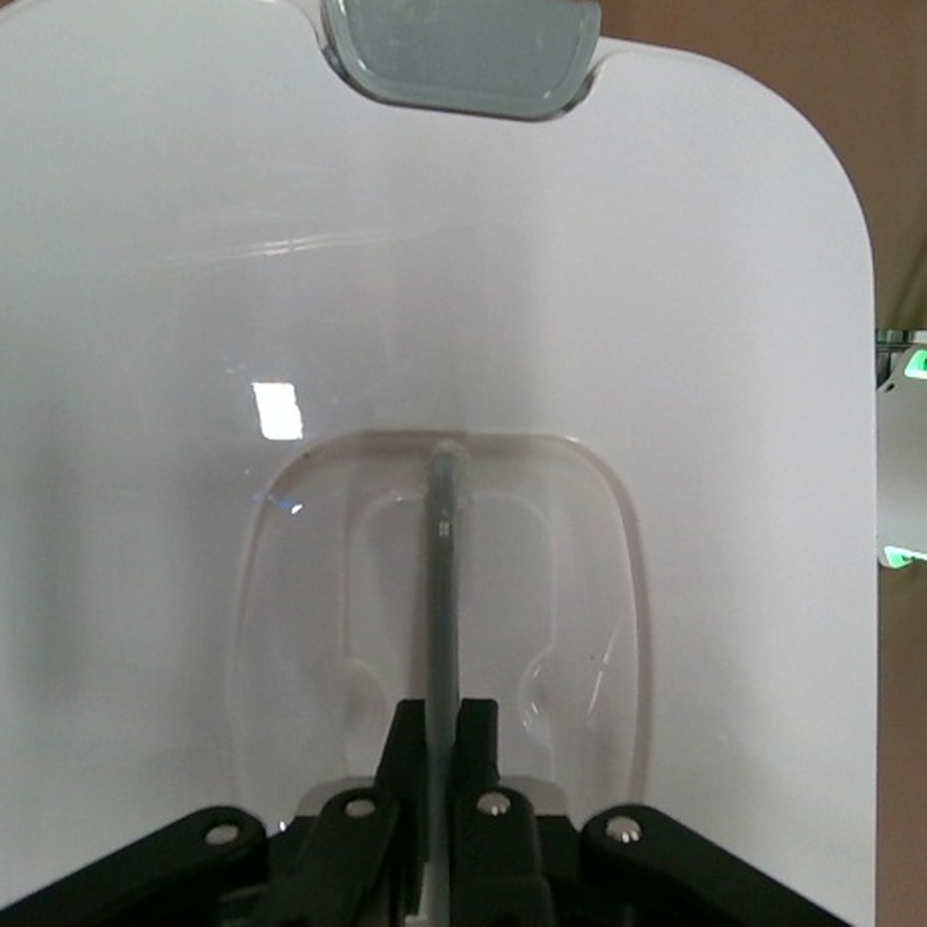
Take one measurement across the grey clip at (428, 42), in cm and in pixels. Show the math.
Actual span ~ 6.4 cm
Endpoints: (322, 25), (591, 69)
Span in the image = sqrt((591 - 322)**2 + (69 - 25)**2) = 273 px
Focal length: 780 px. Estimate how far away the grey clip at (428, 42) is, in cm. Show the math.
Distance = focal length * actual span / span in the image = 780 * 6.4 / 273 = 18.3 cm
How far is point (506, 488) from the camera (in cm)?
21.2
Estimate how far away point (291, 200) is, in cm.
18.7
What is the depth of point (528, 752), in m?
0.21
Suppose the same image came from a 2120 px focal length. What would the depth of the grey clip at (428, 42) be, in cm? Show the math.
Distance = focal length * actual span / span in the image = 2120 * 6.4 / 273 = 49.7 cm
